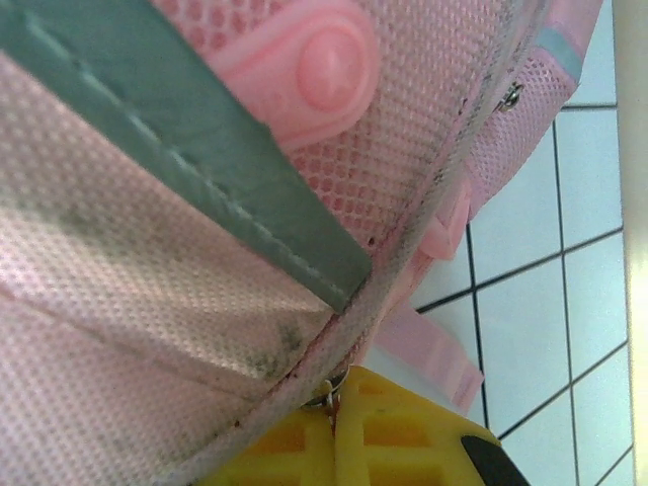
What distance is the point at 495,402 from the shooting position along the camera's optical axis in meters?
0.244

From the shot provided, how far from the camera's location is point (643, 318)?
1.103ft

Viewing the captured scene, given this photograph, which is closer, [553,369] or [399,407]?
[399,407]

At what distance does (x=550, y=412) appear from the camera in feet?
0.916

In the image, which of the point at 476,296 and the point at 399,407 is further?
the point at 476,296

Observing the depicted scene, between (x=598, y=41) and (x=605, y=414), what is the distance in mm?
295

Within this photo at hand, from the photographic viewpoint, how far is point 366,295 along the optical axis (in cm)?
6.8

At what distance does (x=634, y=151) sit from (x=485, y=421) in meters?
0.253

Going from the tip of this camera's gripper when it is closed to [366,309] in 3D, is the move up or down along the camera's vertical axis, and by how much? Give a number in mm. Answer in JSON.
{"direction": "up", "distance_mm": 24}

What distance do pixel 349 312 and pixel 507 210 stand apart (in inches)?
8.20

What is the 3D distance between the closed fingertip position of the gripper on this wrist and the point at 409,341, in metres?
0.112

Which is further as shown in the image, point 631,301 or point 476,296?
point 631,301

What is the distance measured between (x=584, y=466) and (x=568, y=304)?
136mm

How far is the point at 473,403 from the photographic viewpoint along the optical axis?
0.231 meters

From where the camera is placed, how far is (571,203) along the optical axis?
0.927ft

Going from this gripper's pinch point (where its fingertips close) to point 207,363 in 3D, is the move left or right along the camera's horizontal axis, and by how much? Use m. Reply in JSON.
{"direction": "left", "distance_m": 0.019}

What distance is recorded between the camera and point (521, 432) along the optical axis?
26.1 centimetres

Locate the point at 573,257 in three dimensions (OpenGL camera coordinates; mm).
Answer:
(181, -8, -288)

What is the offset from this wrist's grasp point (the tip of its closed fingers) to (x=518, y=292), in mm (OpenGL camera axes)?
(121, 6, -158)

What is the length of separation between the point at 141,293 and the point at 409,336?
16.5 centimetres

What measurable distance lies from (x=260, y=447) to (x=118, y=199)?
4.1cm

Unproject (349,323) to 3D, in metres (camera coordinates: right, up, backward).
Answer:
(0.004, -0.013, -0.067)

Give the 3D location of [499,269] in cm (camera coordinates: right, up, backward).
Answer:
(10.6, -1.4, -24.0)

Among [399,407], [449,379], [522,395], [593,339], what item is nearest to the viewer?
[399,407]

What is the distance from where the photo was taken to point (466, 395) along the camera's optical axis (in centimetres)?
22.4

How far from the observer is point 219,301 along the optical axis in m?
0.057

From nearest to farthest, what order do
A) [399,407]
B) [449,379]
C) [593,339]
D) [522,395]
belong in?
[399,407] → [449,379] → [522,395] → [593,339]
